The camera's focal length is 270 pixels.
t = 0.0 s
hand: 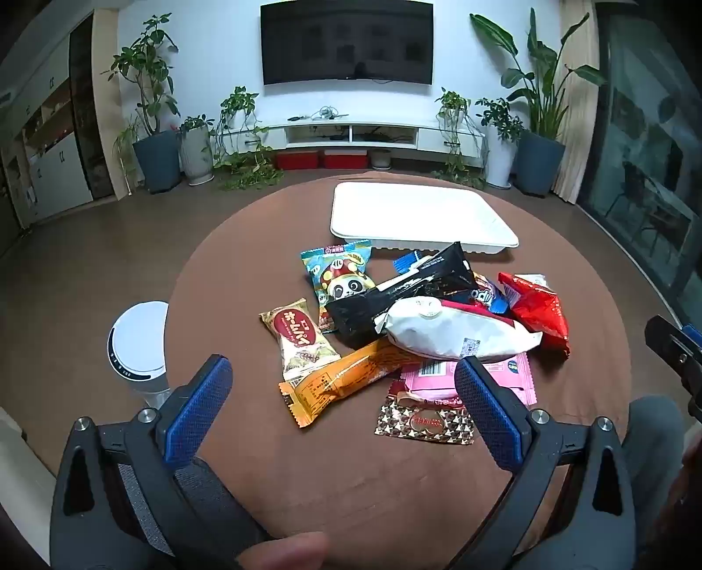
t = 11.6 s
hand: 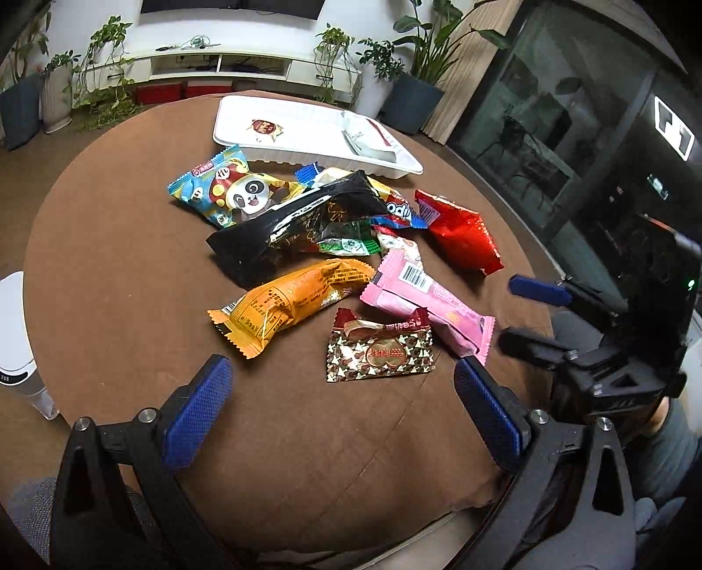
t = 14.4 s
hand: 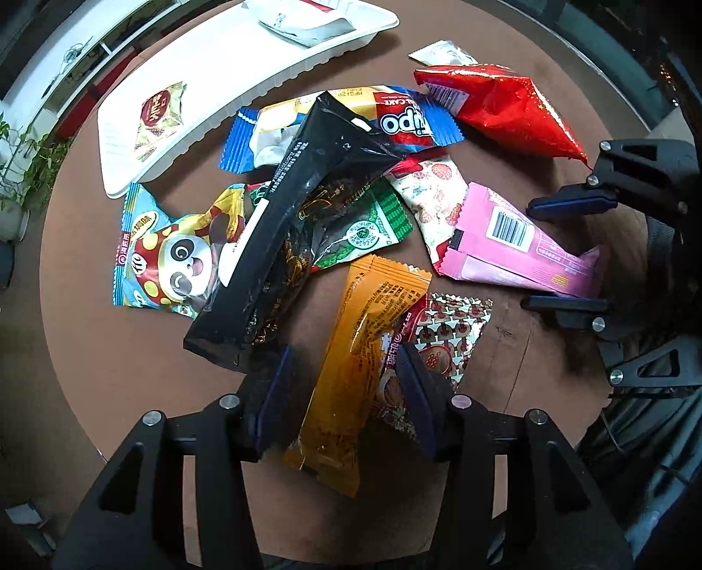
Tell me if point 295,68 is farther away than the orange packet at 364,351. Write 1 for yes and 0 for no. 1
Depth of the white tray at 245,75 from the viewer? 18.3 centimetres
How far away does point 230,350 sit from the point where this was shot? 10.8 centimetres
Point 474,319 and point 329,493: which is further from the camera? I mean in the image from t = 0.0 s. Point 474,319
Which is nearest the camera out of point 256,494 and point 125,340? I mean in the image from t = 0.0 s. Point 256,494
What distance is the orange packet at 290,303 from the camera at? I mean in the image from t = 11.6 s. 17.4 centimetres
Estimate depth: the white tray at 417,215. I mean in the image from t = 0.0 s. 47.4 centimetres
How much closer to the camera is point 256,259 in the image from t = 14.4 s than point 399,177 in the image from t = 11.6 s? 26.3 centimetres
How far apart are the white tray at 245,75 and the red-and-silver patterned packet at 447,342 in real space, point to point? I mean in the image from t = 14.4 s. 26.7 centimetres
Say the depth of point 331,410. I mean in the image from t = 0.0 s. 22.4 centimetres
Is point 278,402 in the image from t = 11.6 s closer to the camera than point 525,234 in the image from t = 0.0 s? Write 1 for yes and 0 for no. 1
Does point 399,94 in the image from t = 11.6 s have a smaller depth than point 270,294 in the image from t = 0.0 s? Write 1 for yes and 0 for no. 0
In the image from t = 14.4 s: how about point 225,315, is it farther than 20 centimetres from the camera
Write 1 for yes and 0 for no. 0
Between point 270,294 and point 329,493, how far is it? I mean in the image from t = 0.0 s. 24.1 centimetres
